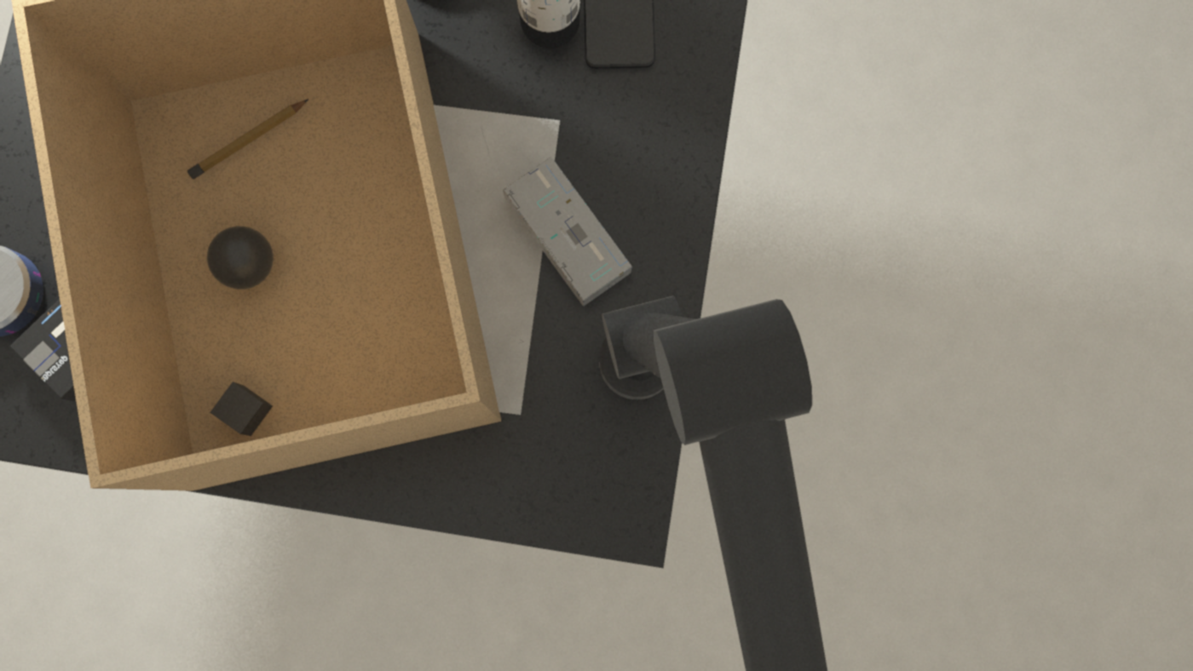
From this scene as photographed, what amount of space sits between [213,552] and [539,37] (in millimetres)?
1102

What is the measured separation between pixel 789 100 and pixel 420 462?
1.12 metres

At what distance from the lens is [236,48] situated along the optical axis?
41.94 inches

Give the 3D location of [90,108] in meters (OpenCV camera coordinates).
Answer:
(-0.450, -0.202, 1.010)

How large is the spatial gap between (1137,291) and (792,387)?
1.62m

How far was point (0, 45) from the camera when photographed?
1940mm

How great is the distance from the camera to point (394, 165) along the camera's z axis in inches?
44.04

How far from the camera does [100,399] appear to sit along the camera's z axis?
0.89m

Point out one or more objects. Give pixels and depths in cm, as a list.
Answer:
- box (567, 231): 108.0 cm
- pencil (244, 140): 111.1 cm

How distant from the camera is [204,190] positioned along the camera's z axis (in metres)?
1.11

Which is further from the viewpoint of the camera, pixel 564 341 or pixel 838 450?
pixel 838 450

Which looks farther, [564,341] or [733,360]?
[564,341]

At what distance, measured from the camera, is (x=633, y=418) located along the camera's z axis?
42.82 inches

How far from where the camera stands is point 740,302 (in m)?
1.89

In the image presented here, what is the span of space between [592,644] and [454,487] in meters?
0.82

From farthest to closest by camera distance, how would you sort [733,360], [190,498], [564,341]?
[190,498] → [564,341] → [733,360]

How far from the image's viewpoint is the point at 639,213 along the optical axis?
3.664 feet

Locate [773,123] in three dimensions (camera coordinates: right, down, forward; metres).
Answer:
(0.301, -0.360, 1.931)
